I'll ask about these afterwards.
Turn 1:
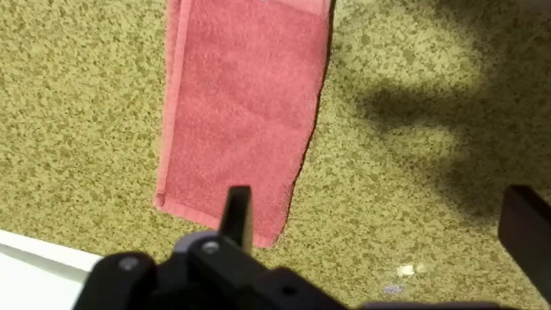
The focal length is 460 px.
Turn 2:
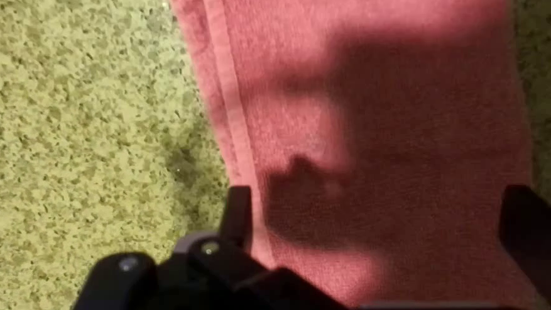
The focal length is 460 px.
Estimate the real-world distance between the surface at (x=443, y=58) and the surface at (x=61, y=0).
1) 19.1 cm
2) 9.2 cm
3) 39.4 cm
1
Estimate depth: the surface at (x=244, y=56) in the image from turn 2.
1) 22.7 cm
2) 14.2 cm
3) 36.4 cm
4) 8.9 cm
1
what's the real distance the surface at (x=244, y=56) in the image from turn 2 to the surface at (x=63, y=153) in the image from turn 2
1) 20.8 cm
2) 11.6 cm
2
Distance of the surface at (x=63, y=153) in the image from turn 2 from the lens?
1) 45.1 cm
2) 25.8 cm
2
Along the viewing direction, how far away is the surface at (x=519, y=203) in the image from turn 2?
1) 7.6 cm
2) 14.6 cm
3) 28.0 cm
2
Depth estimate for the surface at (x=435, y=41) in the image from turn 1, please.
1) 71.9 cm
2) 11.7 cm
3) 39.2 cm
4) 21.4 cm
3
